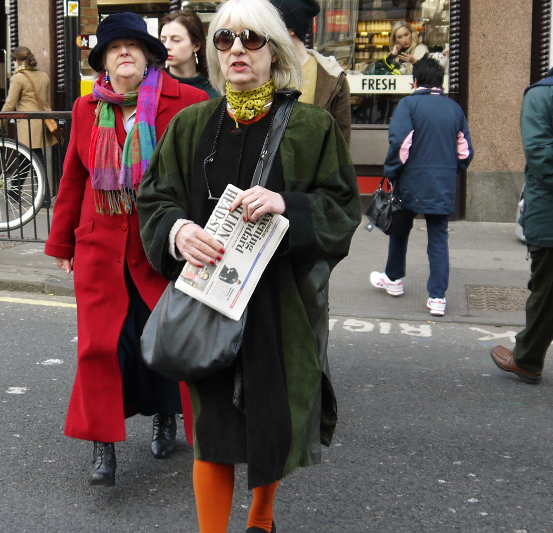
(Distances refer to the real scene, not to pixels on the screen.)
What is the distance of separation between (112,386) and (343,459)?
3.62 feet

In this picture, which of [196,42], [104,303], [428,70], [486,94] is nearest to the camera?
[104,303]

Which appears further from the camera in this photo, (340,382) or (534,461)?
(340,382)

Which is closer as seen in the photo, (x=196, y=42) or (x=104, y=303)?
(x=104, y=303)

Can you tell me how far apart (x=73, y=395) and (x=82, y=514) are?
1.54 ft

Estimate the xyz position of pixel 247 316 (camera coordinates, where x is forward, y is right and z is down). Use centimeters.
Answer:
(287, -9, 15)

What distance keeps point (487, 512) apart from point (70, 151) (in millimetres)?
2145

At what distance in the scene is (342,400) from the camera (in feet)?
16.6

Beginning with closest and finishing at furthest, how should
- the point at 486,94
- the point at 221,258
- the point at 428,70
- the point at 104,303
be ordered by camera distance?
the point at 221,258 < the point at 104,303 < the point at 428,70 < the point at 486,94

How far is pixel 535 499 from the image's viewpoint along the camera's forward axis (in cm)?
390

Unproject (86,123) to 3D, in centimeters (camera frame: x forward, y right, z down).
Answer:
(381, -76, -57)

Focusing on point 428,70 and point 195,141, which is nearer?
point 195,141

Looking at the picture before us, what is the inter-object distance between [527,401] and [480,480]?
1.12 metres

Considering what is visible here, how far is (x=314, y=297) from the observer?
2985mm

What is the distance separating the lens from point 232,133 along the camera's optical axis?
296cm

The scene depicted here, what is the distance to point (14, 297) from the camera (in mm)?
7112

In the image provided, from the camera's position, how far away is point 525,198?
5137 mm

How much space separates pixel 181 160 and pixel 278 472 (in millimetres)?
994

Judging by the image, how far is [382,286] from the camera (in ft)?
24.2

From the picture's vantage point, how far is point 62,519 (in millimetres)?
3641

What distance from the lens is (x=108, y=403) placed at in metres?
3.79

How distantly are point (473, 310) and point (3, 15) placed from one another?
10498 mm

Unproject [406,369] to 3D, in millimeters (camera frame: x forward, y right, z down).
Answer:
(5615, 736, 581)
